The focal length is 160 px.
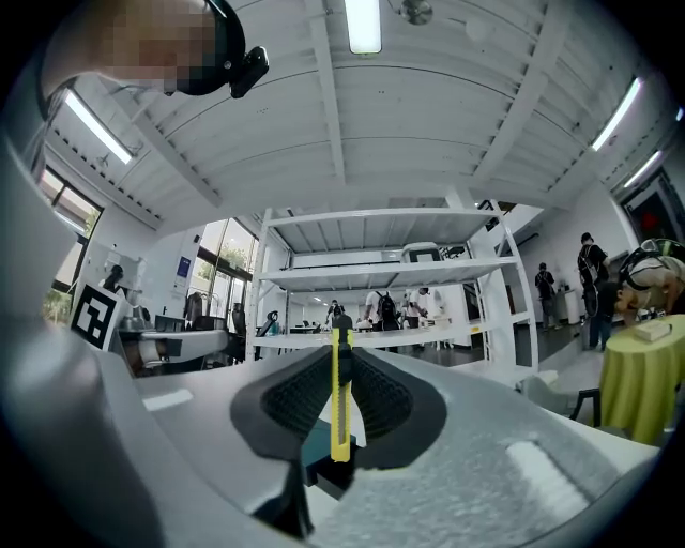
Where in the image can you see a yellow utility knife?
(340, 396)

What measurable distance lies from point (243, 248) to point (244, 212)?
3947 mm

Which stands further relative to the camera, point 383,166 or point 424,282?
point 383,166

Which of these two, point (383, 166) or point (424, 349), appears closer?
point (383, 166)

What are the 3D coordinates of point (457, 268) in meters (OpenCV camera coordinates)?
(0.748, 0.002, 0.919)

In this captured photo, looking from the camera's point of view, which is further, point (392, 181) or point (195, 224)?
point (195, 224)

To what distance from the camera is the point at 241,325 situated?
8.648 ft

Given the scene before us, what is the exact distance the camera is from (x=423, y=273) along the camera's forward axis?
100.7 cm

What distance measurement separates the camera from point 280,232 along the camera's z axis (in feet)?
4.215

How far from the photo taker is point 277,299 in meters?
5.717

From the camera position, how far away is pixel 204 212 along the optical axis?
1993 millimetres

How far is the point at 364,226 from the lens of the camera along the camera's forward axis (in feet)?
4.083

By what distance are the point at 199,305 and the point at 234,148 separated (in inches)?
141.81

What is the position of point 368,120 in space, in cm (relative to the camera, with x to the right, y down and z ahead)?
(25.2, -141.3, 121.6)

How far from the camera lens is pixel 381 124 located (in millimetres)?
1251

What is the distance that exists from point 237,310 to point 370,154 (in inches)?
129.91

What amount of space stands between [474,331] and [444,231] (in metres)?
0.911

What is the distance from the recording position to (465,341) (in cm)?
272.8
